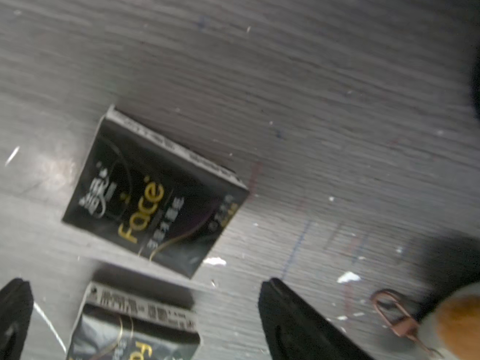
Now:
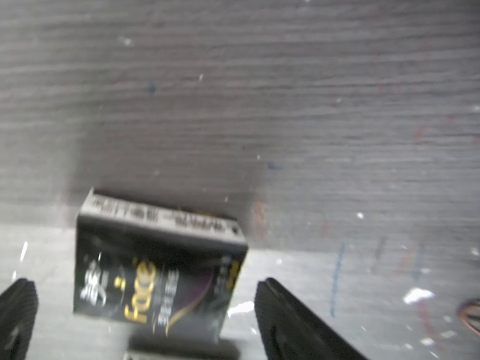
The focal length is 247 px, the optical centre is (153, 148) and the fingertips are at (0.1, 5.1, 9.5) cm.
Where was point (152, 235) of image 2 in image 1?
[170, 158]
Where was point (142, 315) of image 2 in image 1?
[134, 236]
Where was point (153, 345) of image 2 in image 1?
[116, 281]
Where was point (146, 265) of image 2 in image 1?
[155, 186]
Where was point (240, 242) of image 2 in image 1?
[243, 187]
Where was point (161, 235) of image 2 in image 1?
[178, 161]
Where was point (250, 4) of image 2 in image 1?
out of view
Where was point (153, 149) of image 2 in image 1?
[182, 86]
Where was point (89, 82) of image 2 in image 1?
out of view
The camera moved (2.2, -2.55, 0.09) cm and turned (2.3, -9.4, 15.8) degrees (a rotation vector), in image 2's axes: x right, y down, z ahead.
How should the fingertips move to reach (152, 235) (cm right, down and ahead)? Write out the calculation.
Match in image 1: (170, 158)
Lens distortion: small
Without the rotation = (170, 158) rotated by (-2.3, 9.4, -15.8) degrees = (215, 157)
Disparity in y = 157 - 235 = -78 px
Pixels from centre = 157 - 148 = 9 px
Depth = (focal length · move down - pixels from centre · move ahead) / disparity = (247 · (-2.55) - 9 · 0.09) / (-78) = (-629.85 - 0.81) / (-78) = -630.66 / (-78) = 8.1 cm
Right of the camera ≈ 0.0 cm
Down from the camera ≈ 2.7 cm
From the fingertips = (right, down, depth) - fingertips = (0.0, 2.7, 8.1) - (0.1, 5.1, 9.5) = (-0.1, -2.4, -1.4) cm
Between the fingers? no
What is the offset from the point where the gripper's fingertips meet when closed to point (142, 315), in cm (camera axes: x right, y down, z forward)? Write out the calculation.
Match in image 1: (134, 236)
Lens distortion: small
Without the rotation = (134, 236) rotated by (-2.3, 9.4, -15.8) degrees = (201, 244)
Disparity in y = 244 - 315 = -71 px
Pixels from centre = 244 - 148 = 96 px
Depth = (focal length · move down - pixels from centre · move ahead) / disparity = (247 · (-2.55) - 96 · 0.09) / (-71) = (-629.85 - 8.64) / (-71) = -638.49 / (-71) = 9.0 cm
Right of the camera ≈ -0.4 cm
Down from the camera ≈ 5.7 cm
From the fingertips = (right, down, depth) - fingertips = (-0.4, 5.7, 9.0) - (0.1, 5.1, 9.5) = (-0.5, 0.6, -0.5) cm
Between the fingers? yes
